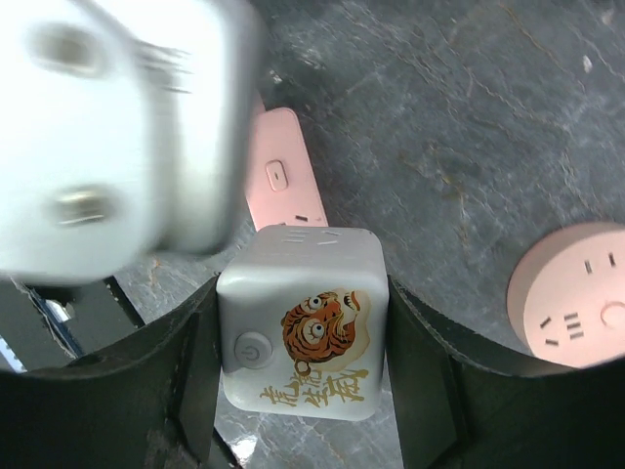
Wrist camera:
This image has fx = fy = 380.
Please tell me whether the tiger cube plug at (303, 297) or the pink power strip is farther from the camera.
the pink power strip
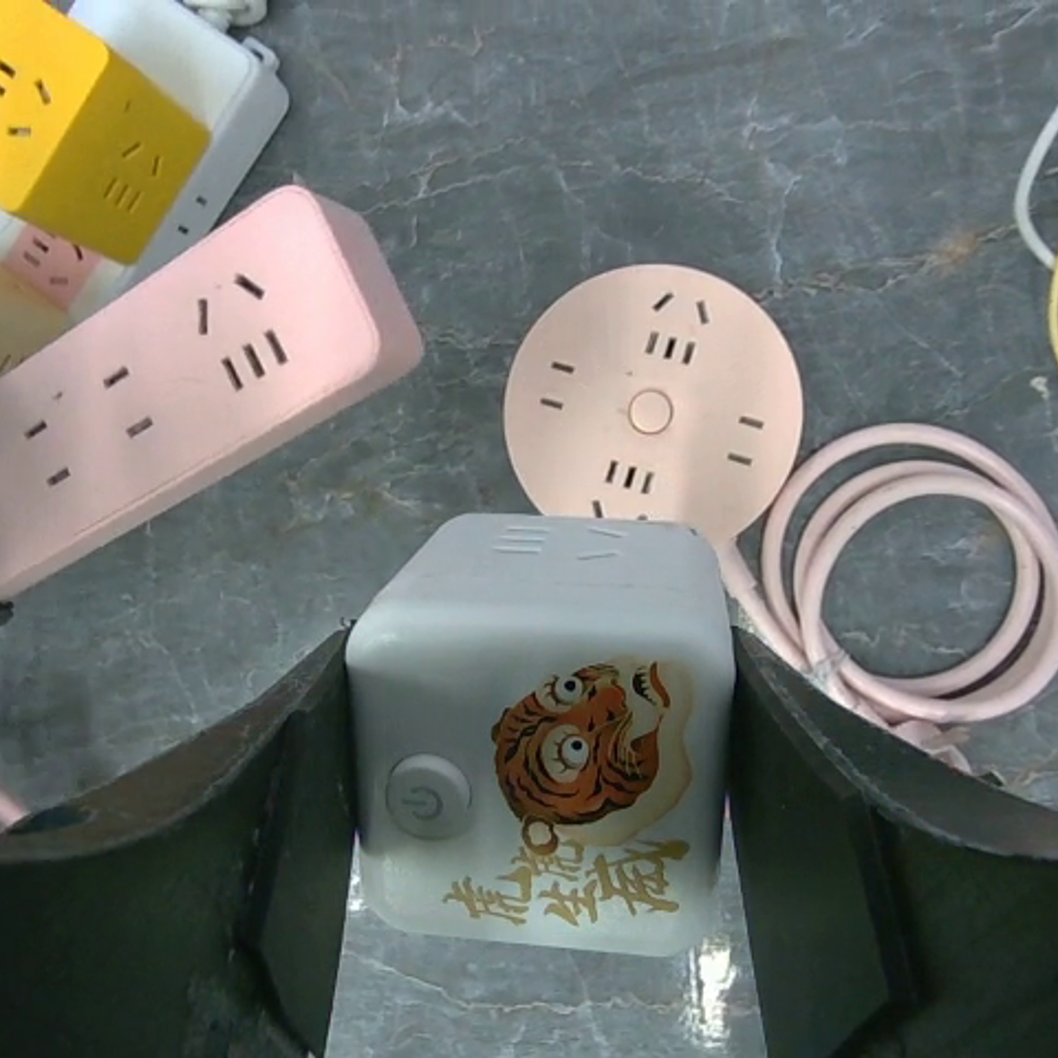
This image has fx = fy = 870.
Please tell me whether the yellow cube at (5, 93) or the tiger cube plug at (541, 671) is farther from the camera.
the yellow cube
